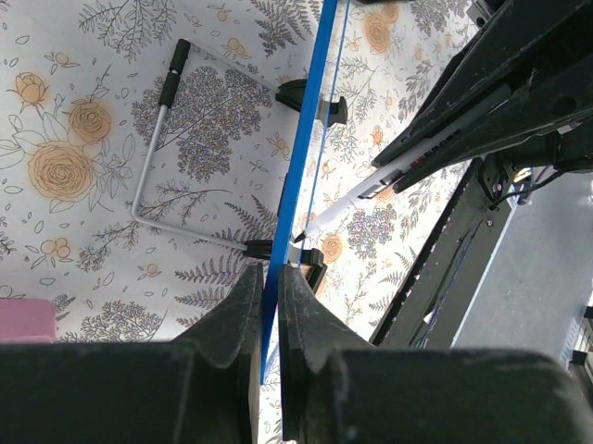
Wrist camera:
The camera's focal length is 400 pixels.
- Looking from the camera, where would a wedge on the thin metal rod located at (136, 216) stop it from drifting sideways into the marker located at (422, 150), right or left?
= right
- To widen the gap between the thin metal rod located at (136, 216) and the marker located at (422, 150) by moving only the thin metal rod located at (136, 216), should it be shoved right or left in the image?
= left
